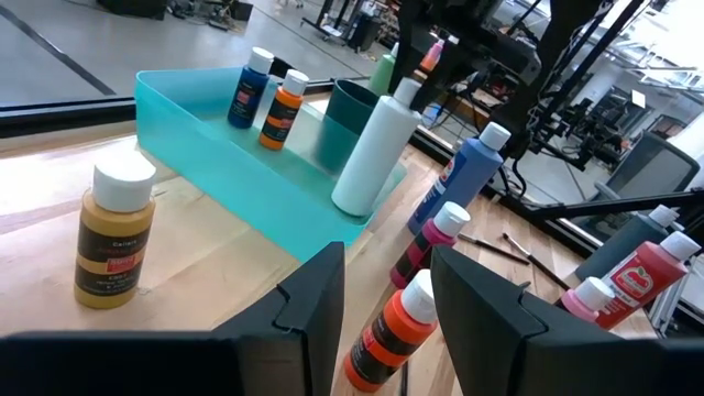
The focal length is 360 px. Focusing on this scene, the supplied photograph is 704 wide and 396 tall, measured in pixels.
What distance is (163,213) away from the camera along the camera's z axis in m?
0.308

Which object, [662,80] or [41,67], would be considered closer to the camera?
[41,67]

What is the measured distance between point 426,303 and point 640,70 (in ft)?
13.986

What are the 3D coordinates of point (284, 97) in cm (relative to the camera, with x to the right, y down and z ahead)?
(-8.7, -12.8, 43.9)

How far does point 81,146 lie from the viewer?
326mm

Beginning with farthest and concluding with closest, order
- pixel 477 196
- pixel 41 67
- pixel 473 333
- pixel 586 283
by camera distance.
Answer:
pixel 41 67 → pixel 477 196 → pixel 586 283 → pixel 473 333

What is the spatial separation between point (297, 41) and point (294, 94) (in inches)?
168.14

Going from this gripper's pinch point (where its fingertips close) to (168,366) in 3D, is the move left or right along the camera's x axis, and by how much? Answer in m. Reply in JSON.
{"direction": "left", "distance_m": 0.028}

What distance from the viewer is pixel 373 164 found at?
1.310 feet

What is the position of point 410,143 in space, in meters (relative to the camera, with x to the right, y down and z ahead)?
(0.123, -0.127, 0.784)

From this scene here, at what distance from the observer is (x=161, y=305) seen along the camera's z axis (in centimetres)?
24.0

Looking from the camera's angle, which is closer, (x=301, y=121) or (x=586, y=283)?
(x=586, y=283)

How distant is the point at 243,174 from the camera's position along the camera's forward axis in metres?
0.318

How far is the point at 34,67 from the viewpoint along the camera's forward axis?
179.0cm

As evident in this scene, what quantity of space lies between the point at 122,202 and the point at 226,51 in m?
3.401

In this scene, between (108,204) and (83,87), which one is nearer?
(108,204)

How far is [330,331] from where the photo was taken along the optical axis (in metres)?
0.082

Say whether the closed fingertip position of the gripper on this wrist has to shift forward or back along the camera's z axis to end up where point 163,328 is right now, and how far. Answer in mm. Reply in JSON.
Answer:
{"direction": "forward", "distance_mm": 119}

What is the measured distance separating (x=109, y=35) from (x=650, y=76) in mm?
4534

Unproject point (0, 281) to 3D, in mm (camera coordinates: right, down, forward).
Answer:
(-212, 48, 211)

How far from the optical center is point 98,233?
191mm

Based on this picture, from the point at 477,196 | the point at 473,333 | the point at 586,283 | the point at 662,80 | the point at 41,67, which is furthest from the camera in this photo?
the point at 662,80

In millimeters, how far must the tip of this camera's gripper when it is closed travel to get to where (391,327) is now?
139

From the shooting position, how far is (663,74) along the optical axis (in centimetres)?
323.1

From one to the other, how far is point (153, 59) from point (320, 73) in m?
1.676

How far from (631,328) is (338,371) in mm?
559

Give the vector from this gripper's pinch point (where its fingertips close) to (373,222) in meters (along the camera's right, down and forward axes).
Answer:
(0.014, 0.009, 0.352)
